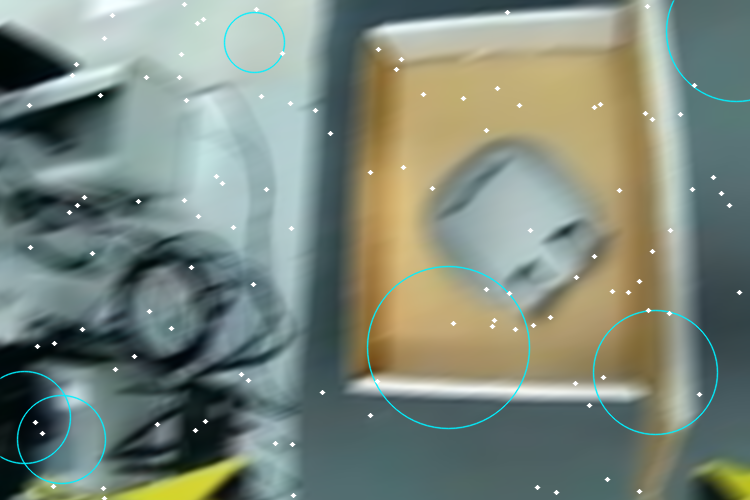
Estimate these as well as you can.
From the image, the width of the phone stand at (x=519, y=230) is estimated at 8.8 cm.
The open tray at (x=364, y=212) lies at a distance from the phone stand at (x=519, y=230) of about 8.4 cm.
